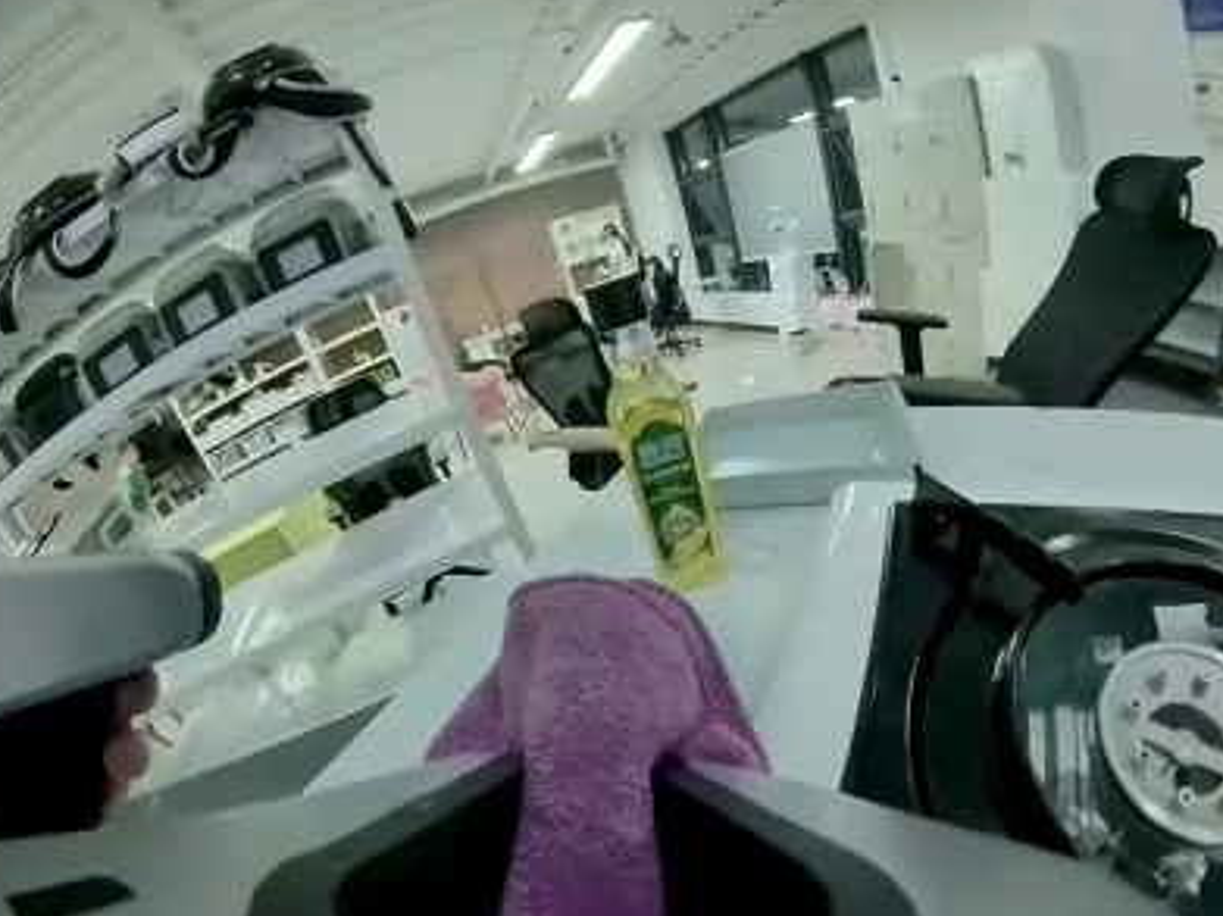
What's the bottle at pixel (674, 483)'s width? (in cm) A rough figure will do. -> 5cm
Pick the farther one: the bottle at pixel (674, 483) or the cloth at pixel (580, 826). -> The bottle
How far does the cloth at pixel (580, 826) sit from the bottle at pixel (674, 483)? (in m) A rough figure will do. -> 0.23m
